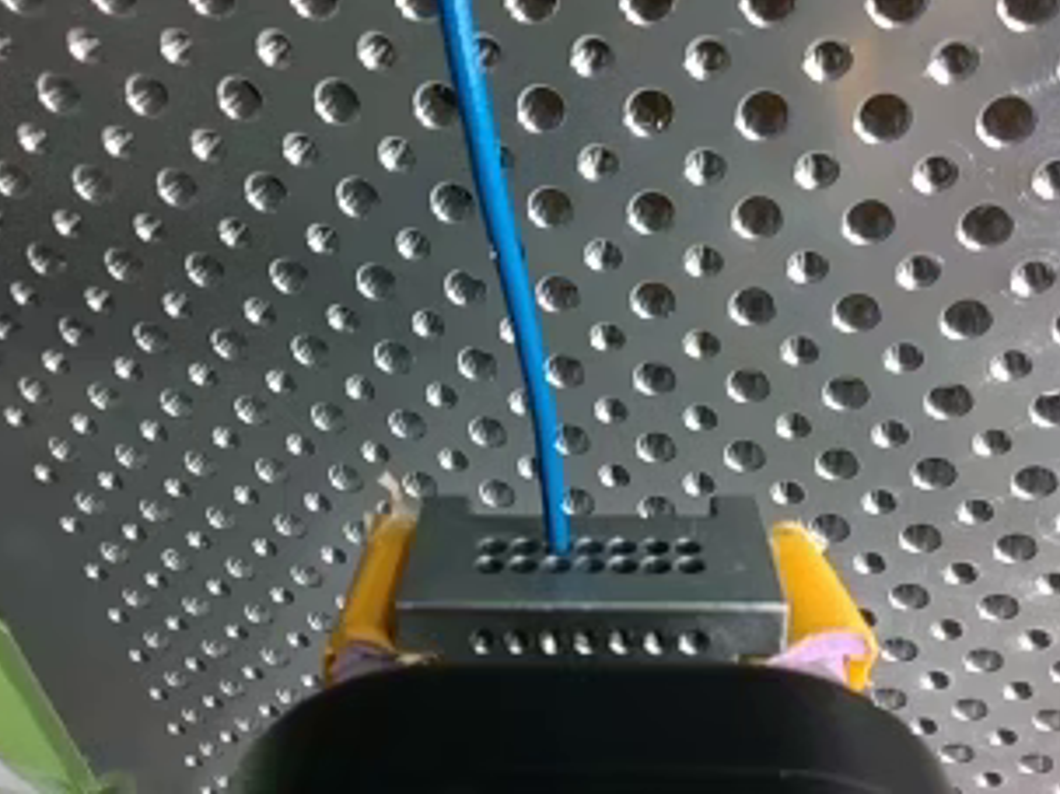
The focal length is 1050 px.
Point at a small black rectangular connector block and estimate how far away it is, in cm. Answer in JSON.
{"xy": [659, 592], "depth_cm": 10.8}
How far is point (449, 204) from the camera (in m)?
0.215
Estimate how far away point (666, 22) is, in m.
0.179
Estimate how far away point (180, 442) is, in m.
0.274
